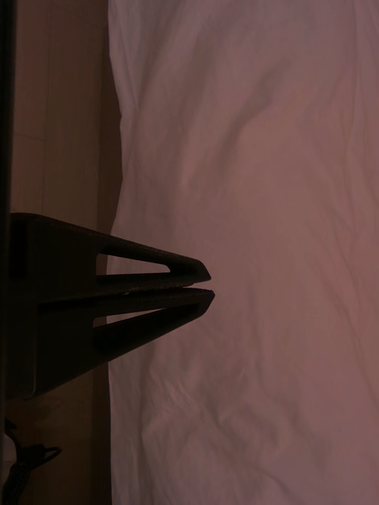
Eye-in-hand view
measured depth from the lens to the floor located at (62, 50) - 79 cm
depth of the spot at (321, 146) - 36 cm
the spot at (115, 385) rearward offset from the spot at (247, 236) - 8 cm
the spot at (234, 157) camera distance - 33 cm
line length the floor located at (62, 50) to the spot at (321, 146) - 70 cm
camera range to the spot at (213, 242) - 32 cm
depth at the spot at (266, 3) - 35 cm
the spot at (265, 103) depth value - 34 cm
